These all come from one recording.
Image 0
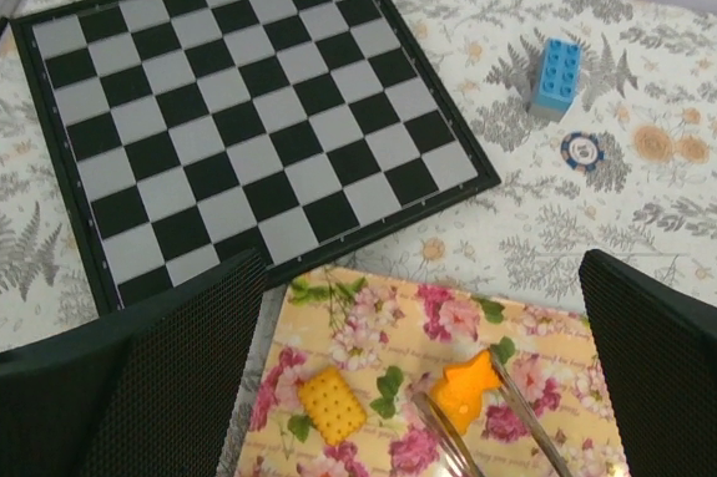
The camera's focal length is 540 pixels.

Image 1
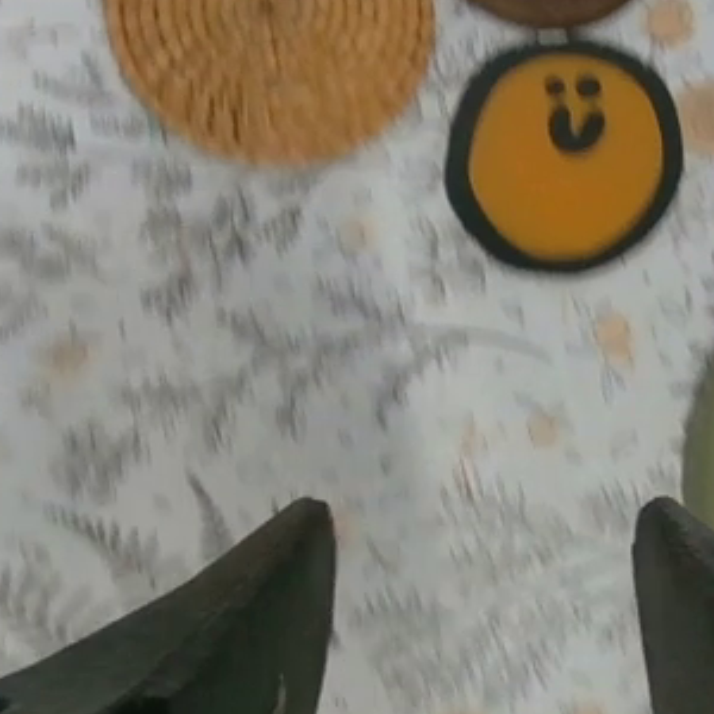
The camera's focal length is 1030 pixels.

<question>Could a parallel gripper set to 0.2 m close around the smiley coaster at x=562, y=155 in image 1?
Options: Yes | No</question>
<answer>Yes</answer>
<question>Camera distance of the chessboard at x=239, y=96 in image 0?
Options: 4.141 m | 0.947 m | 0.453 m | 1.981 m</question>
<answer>0.453 m</answer>
